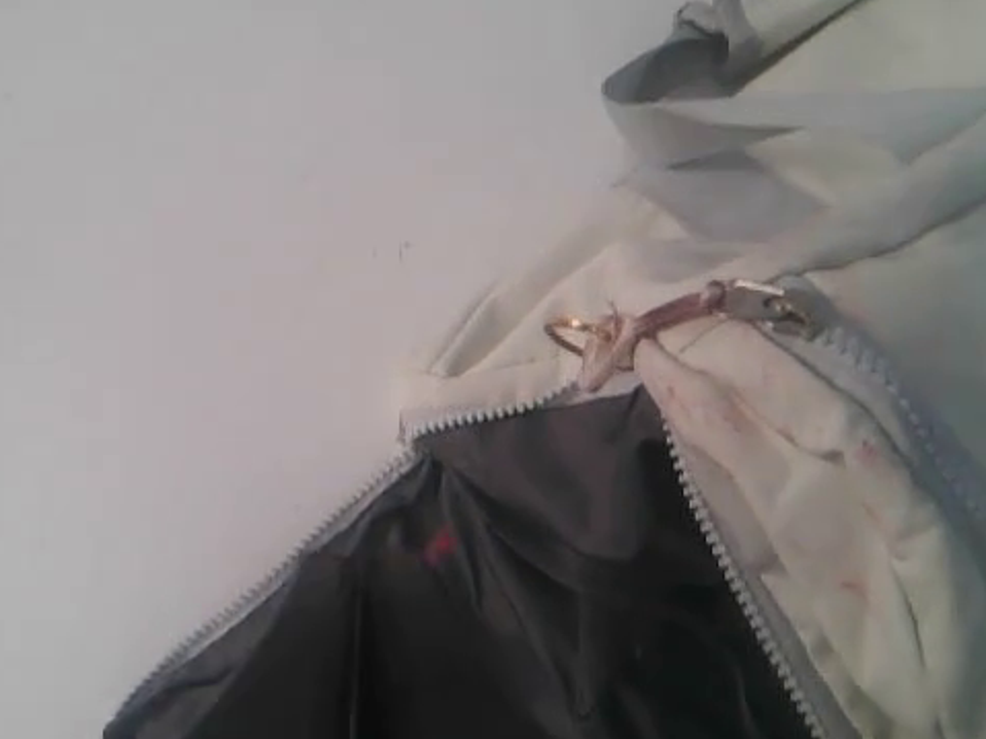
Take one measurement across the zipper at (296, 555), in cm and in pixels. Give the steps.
Physical span: about 14.1 cm
Endpoints: (113, 716), (417, 451)
Span in the image = sqrt((417 - 113)^2 + (716 - 451)^2) = 403 px
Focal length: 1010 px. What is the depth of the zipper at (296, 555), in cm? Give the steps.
Distance from the camera = focal length * physical span / span in the image = 1010 * 14.1 / 403 = 35.3 cm
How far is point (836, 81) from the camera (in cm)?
35.1
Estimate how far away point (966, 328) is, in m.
0.251
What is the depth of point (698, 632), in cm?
32.0
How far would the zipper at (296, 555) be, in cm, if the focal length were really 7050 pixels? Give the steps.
Distance from the camera = focal length * physical span / span in the image = 7050 * 14.1 / 403 = 246.7 cm
